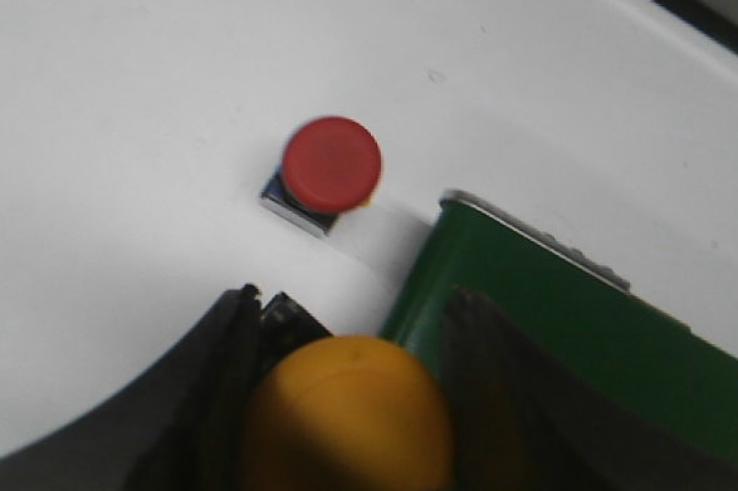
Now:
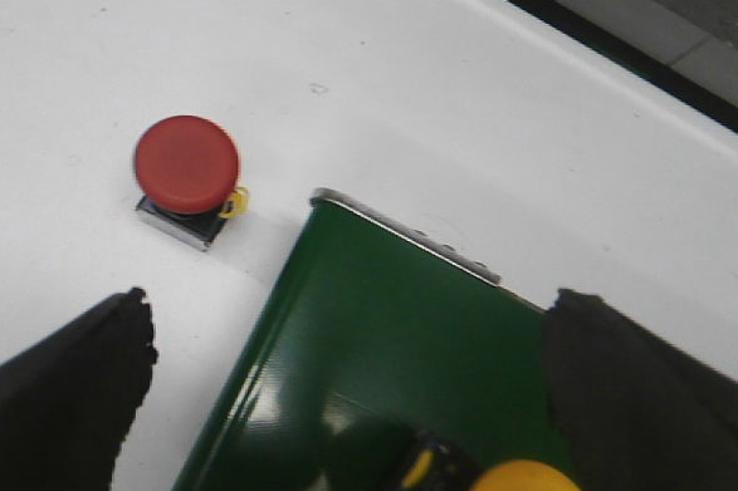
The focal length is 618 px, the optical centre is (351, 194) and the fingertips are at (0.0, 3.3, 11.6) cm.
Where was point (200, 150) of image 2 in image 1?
[347, 153]
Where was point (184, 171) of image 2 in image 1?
[327, 172]
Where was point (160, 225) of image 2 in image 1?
[280, 211]
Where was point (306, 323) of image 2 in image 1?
[433, 324]
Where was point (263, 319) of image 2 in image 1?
[391, 321]
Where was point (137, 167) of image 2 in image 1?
[286, 167]
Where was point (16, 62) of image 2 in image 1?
[145, 43]
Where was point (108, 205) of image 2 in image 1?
[230, 190]
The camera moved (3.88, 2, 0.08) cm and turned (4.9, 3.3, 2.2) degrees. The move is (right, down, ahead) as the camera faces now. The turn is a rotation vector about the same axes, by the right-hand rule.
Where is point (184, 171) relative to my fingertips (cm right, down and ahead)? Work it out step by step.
Match in image 1: (327, 172)
Lens distortion: small
With the camera's turn undone = (327, 172) rotated by (-4.9, -3.3, -2.2) degrees = (291, 227)
Parallax in x = 291 - 184 = 107 px
Pixels from centre = 291 - 351 = -60 px
Depth = (focal length · move right - pixels from centre · move ahead) / parallax = (618 · 3.88 - (-60) · 0.08) / 107 = (2397.84 - (-4.8)) / 107 = 2402.64 / 107 = 22.5 cm
Right of the camera = (x - centre x) · depth / focal length = (184 - 351) · 22.5 / 618 = -6.1 cm
Down from the camera = (y - centre y) · depth / focal length = (171 - 194) · 22.5 / 618 = -0.8 cm
From the fingertips = (right, down, depth) - fingertips = (-6.1, -0.8, 22.5) - (0.0, 3.3, 11.6) = (-6.1, -4.1, 10.9) cm
Between the fingers? no
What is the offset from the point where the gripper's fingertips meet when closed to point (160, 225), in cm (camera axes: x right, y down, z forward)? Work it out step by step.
Match in image 1: (280, 211)
Lens distortion: small
With the camera's turn undone = (280, 211) rotated by (-4.9, -3.3, -2.2) degrees = (245, 268)
Parallax in x = 245 - 160 = 85 px
Pixels from centre = 245 - 351 = -106 px
Depth = (focal length · move right - pixels from centre · move ahead) / parallax = (618 · 3.88 - (-106) · 0.08) / 85 = (2397.84 - (-8.48)) / 85 = 2406.32 / 85 = 28.3 cm
Right of the camera = (x - centre x) · depth / focal length = (160 - 351) · 28.3 / 618 = -8.7 cm
Down from the camera = (y - centre y) · depth / focal length = (225 - 194) · 28.3 / 618 = 1.4 cm
From the fingertips = (right, down, depth) - fingertips = (-8.7, 1.4, 28.3) - (0.0, 3.3, 11.6) = (-8.7, -1.9, 16.7) cm
Between the fingers? no
